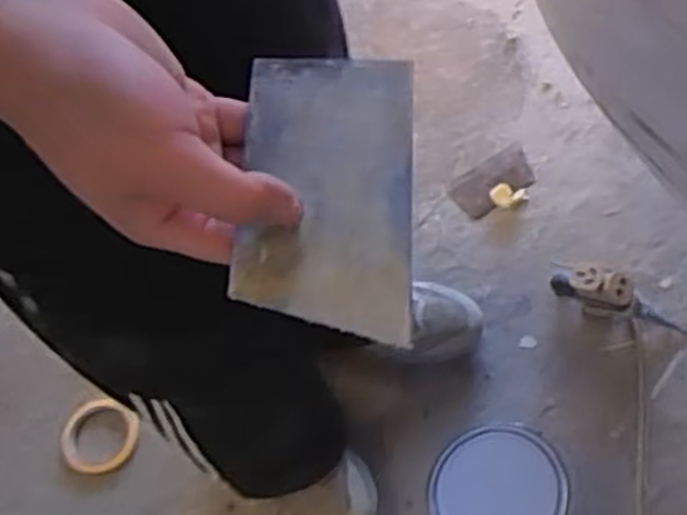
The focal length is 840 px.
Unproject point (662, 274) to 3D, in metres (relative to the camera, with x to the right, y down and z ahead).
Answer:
(0.452, 0.023, 1.132)

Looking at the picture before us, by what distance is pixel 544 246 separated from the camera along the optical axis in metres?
1.184

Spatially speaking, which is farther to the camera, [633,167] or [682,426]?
[633,167]

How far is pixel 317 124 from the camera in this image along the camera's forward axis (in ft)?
1.309

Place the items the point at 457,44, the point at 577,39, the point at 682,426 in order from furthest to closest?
the point at 457,44 → the point at 682,426 → the point at 577,39

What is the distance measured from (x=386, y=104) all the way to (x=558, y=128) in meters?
0.943

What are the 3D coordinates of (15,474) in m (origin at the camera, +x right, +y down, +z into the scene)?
(-0.411, 0.283, 1.206)

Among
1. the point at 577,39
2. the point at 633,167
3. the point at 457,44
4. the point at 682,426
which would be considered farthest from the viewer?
the point at 457,44

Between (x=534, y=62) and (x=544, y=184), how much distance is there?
0.753ft

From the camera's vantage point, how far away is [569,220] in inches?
47.07

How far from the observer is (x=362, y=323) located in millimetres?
348

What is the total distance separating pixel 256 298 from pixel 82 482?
924 millimetres

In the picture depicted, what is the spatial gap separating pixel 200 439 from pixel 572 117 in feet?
2.397

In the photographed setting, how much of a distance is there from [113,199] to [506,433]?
2.211 ft

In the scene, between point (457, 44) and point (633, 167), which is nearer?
point (633, 167)

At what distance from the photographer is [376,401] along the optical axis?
3.514 feet

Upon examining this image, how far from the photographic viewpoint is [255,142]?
39.7 centimetres

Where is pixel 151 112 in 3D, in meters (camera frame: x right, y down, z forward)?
(-0.069, -0.055, 0.344)

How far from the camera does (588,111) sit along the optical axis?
4.063ft

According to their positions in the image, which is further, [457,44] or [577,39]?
[457,44]

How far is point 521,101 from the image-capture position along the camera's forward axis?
1.307m

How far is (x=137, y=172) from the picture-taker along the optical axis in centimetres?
34.5

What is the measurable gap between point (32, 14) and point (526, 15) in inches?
45.50
